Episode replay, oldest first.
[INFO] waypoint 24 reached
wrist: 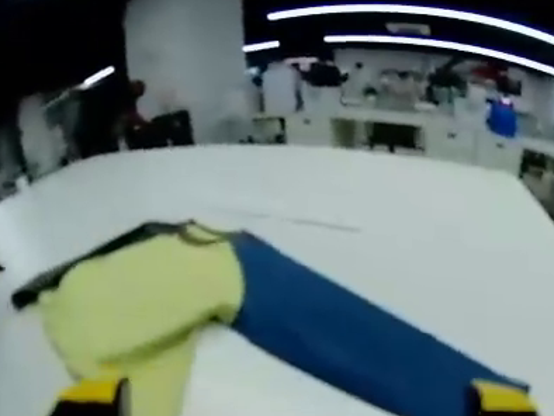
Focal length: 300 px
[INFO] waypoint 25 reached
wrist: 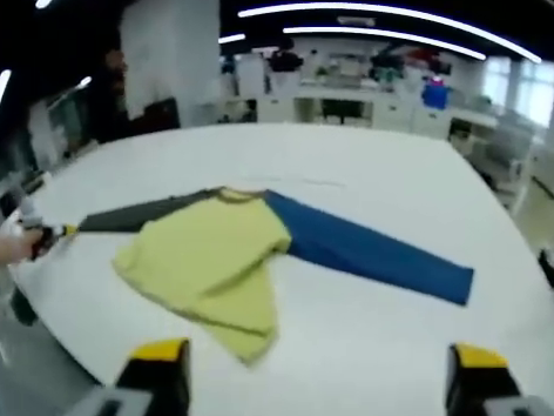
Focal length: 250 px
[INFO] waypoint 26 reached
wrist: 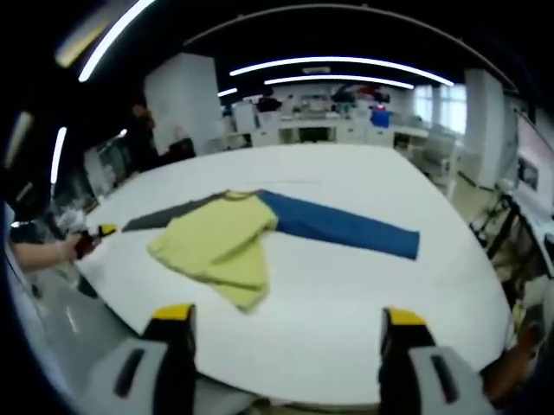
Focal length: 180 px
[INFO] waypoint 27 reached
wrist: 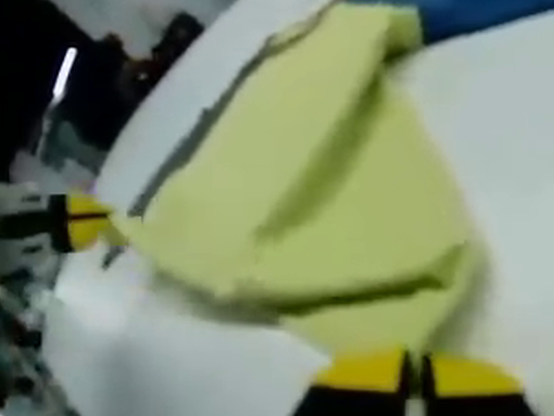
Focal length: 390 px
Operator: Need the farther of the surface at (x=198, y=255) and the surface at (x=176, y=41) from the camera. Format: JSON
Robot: {"estimate": "surface at (x=176, y=41)"}
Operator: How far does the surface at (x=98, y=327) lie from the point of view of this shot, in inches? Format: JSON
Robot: {"estimate_in": 20.5}
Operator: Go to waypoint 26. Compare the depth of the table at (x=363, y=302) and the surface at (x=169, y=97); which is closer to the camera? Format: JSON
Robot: {"estimate": "table at (x=363, y=302)"}
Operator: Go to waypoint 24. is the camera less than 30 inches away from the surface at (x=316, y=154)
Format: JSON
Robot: {"estimate": false}
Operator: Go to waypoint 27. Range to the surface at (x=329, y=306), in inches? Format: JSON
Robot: {"estimate_in": 6.5}
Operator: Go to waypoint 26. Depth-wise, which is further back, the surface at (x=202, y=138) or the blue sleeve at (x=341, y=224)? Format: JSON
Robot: {"estimate": "surface at (x=202, y=138)"}
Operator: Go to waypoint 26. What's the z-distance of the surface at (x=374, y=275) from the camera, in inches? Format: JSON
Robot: {"estimate_in": 10.3}
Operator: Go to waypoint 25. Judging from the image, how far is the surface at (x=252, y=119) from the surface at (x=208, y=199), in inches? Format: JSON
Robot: {"estimate_in": 114.2}
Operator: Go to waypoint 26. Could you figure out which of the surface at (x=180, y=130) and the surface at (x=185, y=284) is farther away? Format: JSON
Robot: {"estimate": "surface at (x=180, y=130)"}
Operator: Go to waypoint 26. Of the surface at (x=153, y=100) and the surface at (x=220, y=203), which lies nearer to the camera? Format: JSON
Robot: {"estimate": "surface at (x=220, y=203)"}
